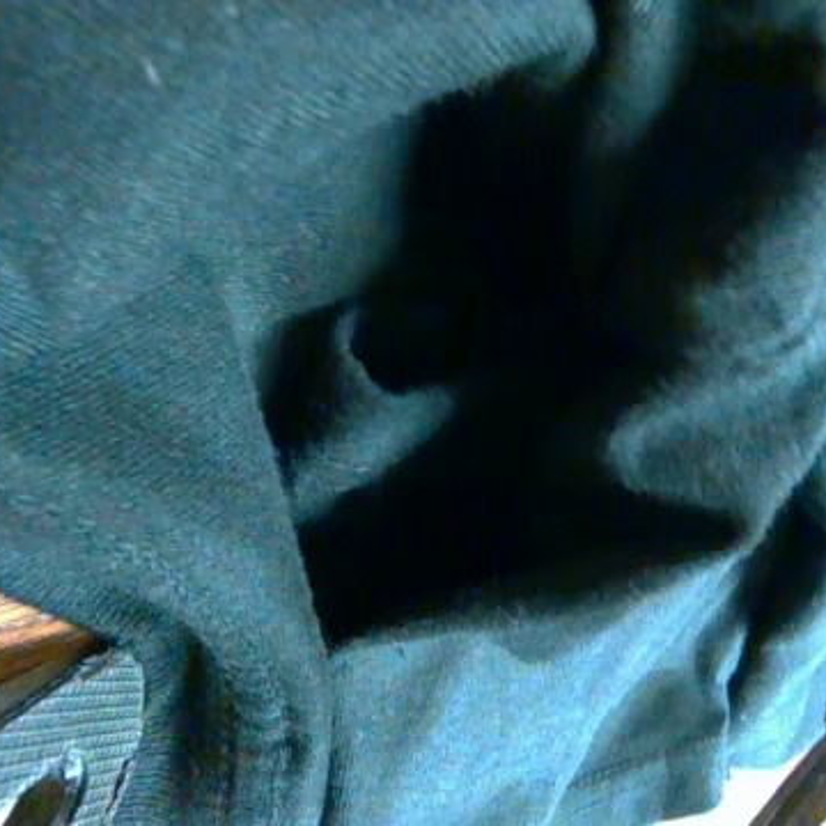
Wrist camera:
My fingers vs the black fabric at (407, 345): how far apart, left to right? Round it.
Around 1 centimetre left.

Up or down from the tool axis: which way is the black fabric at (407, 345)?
Go up.

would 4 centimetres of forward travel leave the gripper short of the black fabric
nope

